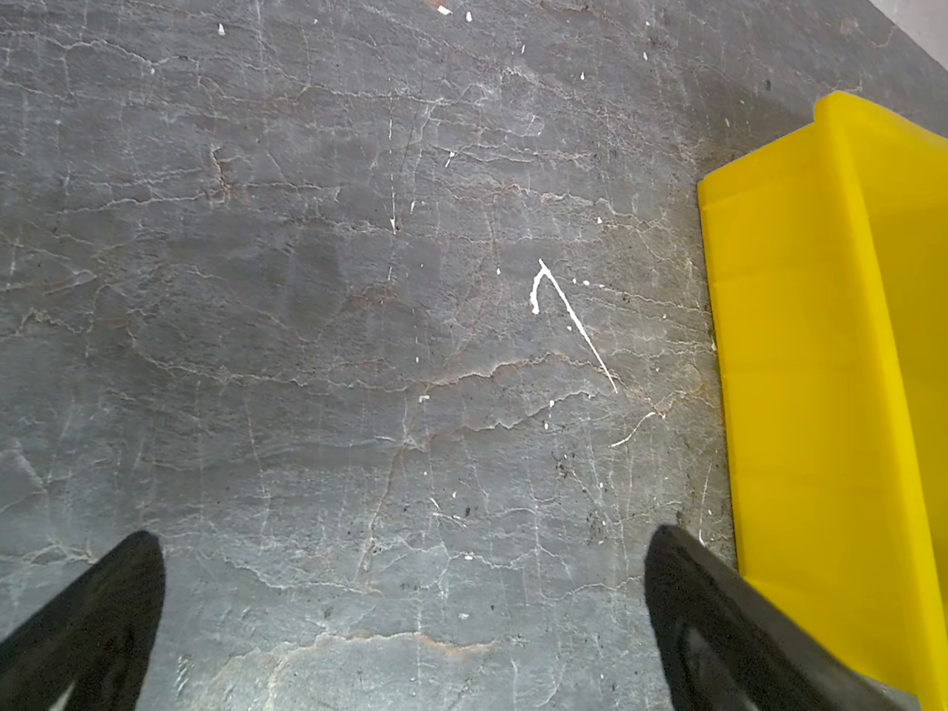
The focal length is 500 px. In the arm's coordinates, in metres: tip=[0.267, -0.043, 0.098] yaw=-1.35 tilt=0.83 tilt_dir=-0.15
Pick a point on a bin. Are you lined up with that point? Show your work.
Bin: at (921, 516)
Where the gripper would land if it went straight down: (305, 518)
Gap right in the image ≈ 0.213 m
Gap up in the image ≈ -0.002 m
Image right, in the arm's axes = (cos(yaw), sin(yaw)) = (cos(-1.35), sin(-1.35)) = (0.219, -0.976)
Image up, in the arm's axes = (-sin(yaw), cos(yaw)) = (0.976, 0.219)
Move = gap right × image right + gap up × image up = 0.213 × (0.219, -0.976) + (-0.002) × (0.976, 0.219) = (0.045, -0.208) m
Target = tip + move = (0.267, -0.043) + (0.045, -0.208) = (0.312, -0.251) m
Length of the move = √(0.045² + (-0.208)²) = 0.213 m
Lined up (within 0.02 m)? 0.213 ≥ 0.02, so no
